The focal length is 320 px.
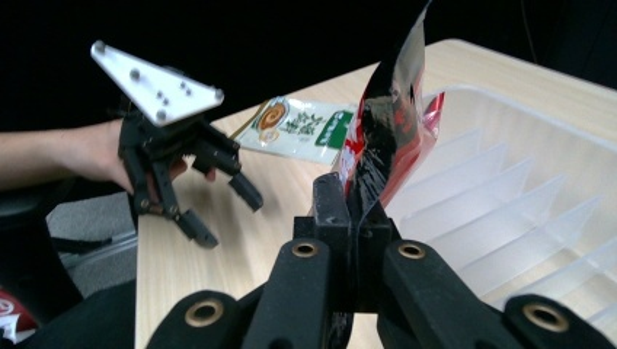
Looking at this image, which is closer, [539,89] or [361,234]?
[361,234]

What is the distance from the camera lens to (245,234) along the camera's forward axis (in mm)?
327

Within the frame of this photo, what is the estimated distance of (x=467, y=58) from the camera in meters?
0.538

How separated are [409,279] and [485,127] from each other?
0.916ft

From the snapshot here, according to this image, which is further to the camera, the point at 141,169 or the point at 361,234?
the point at 141,169

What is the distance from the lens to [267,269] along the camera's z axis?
29.1cm

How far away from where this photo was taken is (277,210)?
1.132 feet

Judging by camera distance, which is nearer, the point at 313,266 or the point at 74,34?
the point at 313,266

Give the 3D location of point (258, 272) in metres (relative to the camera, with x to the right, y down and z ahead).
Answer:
(-0.046, 0.090, 0.291)

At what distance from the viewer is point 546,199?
0.247m

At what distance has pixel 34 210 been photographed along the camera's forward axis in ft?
1.115

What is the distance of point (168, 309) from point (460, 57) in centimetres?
57.1

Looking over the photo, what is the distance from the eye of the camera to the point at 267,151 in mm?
428

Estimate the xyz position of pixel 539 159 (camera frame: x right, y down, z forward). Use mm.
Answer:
(185, -12, 252)

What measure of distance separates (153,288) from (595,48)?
4.894 feet

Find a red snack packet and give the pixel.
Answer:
[389,122]

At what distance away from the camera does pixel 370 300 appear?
3.07 inches

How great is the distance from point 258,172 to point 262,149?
4.6cm
